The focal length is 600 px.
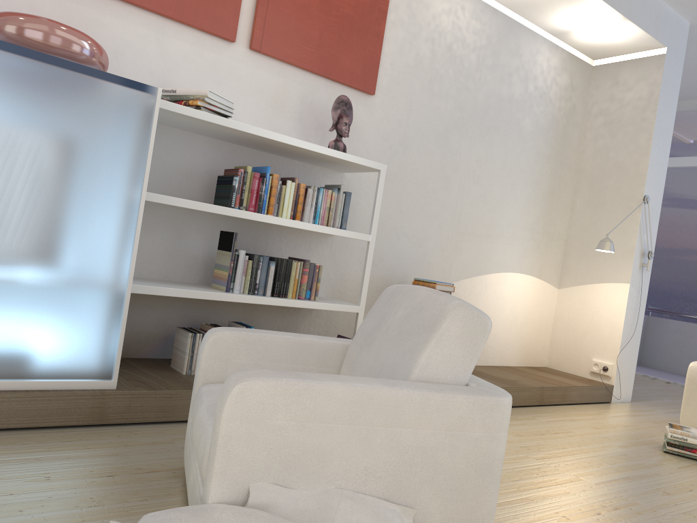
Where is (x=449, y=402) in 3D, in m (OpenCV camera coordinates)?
(0.29, 0.41, 1.76)

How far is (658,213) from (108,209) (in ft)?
16.2

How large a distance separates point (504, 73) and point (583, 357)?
8.89ft

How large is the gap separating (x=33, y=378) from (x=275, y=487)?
4.89 feet

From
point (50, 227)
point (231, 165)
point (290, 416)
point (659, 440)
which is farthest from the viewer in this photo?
point (659, 440)

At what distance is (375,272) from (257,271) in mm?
1276

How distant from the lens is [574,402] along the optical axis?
505 cm

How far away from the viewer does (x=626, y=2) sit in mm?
4952

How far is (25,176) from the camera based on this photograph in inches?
97.1

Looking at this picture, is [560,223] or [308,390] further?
[560,223]

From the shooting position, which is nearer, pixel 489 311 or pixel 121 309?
pixel 121 309

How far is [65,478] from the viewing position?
2130 millimetres

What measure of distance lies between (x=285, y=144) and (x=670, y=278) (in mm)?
10026

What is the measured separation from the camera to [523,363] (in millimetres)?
5755

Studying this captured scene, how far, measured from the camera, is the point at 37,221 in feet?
8.23

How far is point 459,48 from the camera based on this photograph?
15.9 feet

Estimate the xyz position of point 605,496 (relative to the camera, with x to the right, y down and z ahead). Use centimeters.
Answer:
(121, 110, 284)

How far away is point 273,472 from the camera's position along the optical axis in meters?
1.61

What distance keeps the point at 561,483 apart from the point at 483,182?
9.35 feet

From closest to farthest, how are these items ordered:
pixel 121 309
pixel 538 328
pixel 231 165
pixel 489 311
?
pixel 121 309 < pixel 231 165 < pixel 489 311 < pixel 538 328

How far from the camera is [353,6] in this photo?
4.14m

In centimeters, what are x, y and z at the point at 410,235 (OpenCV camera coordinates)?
(48, -20, 471)

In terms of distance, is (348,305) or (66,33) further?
(348,305)
